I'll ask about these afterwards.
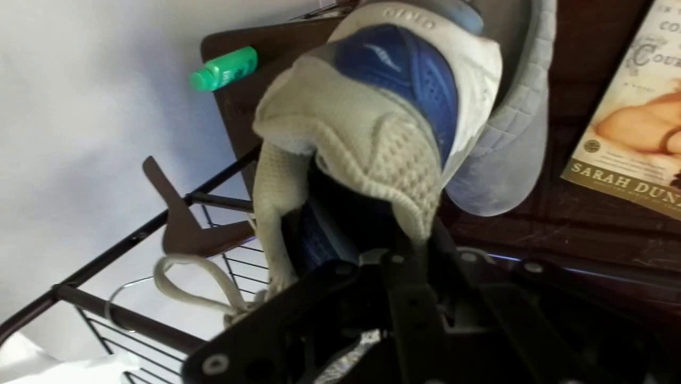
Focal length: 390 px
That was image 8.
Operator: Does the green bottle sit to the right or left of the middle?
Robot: Left.
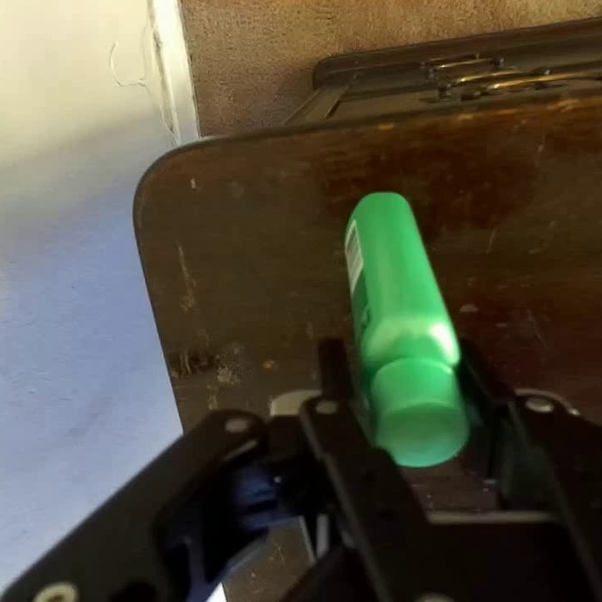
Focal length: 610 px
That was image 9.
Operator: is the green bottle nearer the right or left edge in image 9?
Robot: Right.
